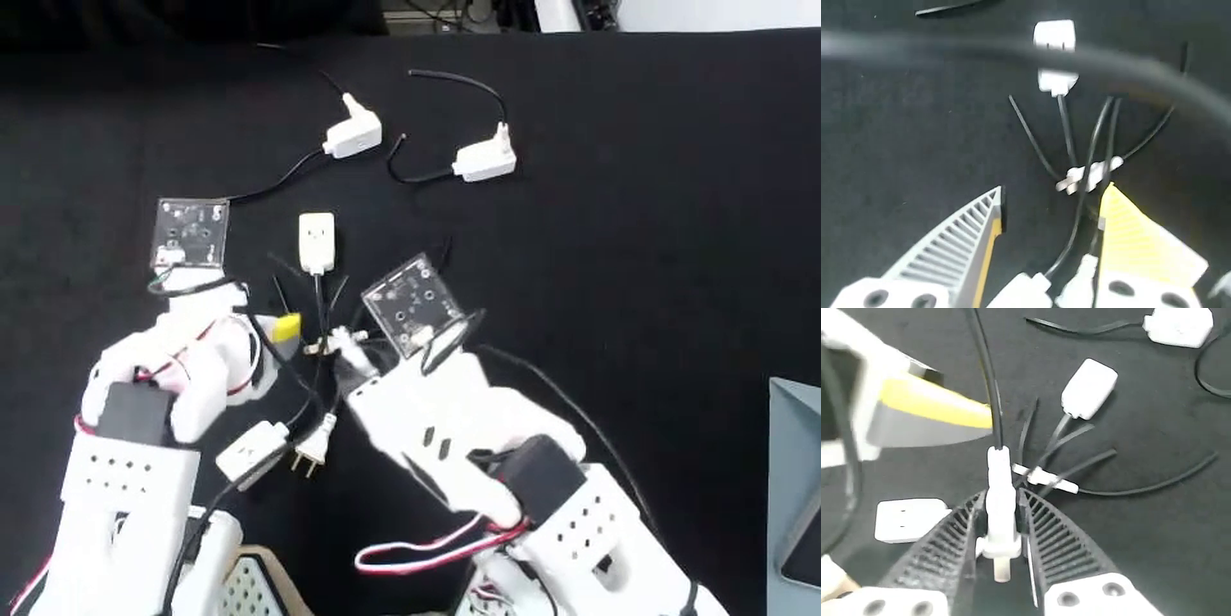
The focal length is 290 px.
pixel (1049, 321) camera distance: 321 mm
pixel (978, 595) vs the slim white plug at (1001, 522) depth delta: 91 mm
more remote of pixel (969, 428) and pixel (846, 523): Pixel (846, 523)
